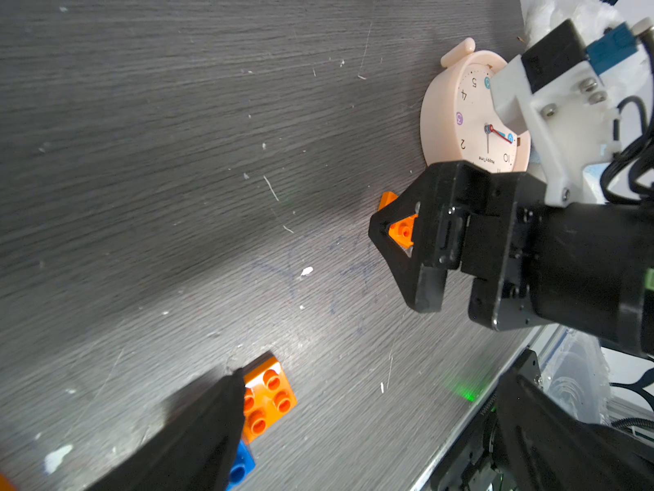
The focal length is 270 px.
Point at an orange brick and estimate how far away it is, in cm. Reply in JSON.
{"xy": [271, 399], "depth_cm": 16.5}
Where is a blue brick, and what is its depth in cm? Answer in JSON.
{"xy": [243, 466], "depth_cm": 13.6}
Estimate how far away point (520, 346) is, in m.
0.350
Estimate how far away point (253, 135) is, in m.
0.168
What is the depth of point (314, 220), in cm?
19.1
